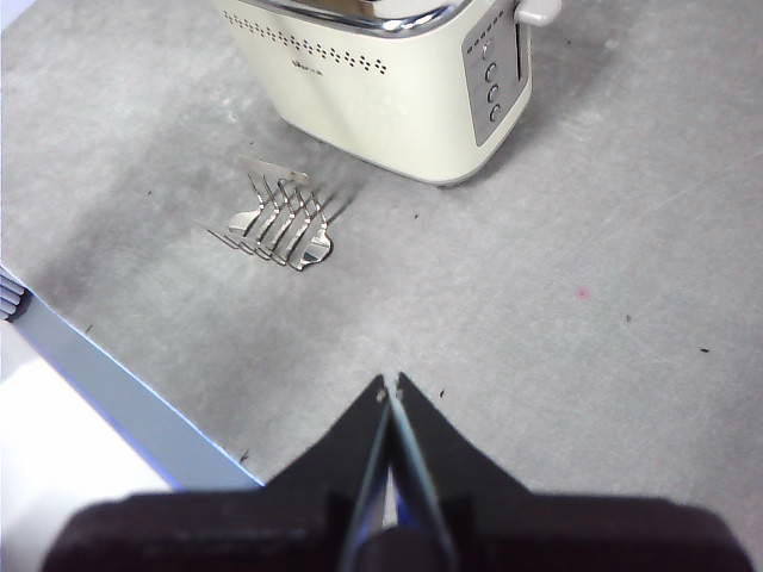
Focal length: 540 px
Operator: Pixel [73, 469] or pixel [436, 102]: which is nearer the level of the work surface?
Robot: Pixel [73, 469]
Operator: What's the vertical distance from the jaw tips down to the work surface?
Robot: 27.8 centimetres
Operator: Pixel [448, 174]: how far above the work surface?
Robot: 2.9 centimetres
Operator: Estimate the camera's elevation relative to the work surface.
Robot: 39.9 centimetres
